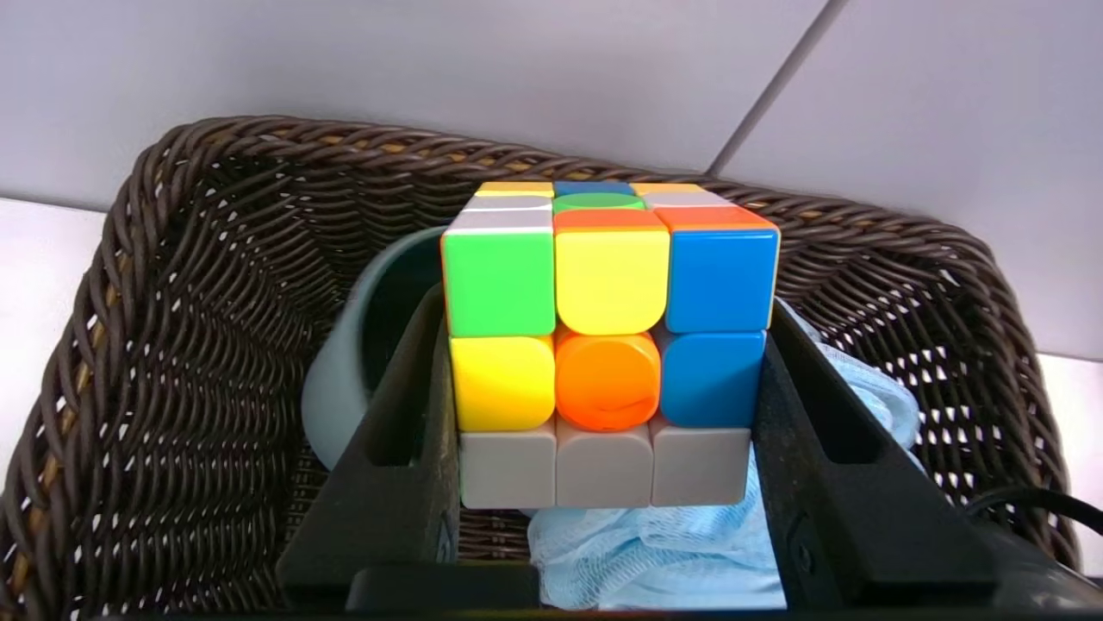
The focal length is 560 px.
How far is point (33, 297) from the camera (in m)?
0.255
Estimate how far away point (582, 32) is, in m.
0.149
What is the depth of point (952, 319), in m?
0.201
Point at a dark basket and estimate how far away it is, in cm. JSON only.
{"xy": [166, 475], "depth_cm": 17.6}
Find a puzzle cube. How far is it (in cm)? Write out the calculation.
Pixel: (610, 240)
Edges: (555, 272), (667, 272)
Apparent size = 667 - 555 = 112 px
Physical size ≈ 1.8 cm
Distance = focal length * physical size / apparent size = 560 * 1.8 / 112 = 9.0 cm
